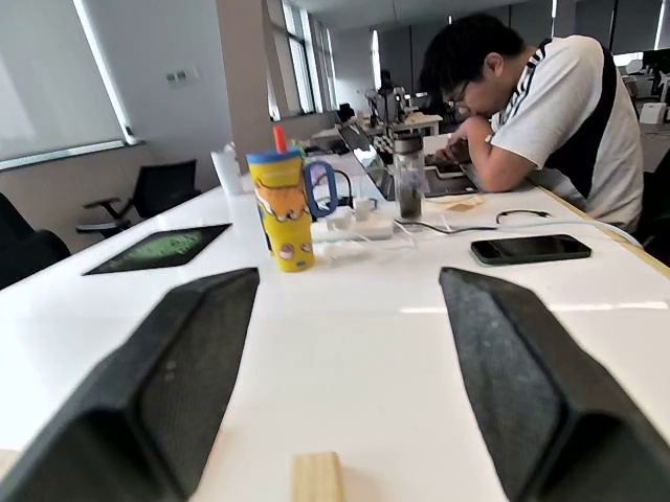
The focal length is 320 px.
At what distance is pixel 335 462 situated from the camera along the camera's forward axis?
0.724 ft

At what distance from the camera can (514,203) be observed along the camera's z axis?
28.23 inches

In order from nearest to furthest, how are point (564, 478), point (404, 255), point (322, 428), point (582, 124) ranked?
point (564, 478)
point (322, 428)
point (404, 255)
point (582, 124)

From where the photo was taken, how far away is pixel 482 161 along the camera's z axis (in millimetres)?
793

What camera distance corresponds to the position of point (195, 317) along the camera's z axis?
0.220ft

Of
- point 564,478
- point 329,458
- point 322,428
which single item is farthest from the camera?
point 322,428

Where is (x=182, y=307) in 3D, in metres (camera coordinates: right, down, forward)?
(-0.033, 0.009, 0.067)

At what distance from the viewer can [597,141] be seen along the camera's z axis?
0.711m

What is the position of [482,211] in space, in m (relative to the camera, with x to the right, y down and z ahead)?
(0.305, -0.118, 0.690)

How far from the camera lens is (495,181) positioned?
2.528 feet

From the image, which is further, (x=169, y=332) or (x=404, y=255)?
(x=404, y=255)

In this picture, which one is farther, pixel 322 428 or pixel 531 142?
pixel 531 142

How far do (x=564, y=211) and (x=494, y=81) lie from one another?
1.279 feet

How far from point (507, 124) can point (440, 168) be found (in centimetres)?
31.0

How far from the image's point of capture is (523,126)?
2.334 feet

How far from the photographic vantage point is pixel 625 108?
2.260 ft

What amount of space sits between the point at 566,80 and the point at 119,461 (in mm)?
882

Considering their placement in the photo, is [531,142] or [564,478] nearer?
[564,478]

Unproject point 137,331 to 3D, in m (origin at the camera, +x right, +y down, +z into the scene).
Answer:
(-0.040, 0.013, 0.062)

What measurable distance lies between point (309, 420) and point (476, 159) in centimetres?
76.6

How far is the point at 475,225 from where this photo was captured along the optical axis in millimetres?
626

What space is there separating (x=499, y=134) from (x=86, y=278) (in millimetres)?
957

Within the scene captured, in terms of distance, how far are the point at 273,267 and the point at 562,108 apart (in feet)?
2.237
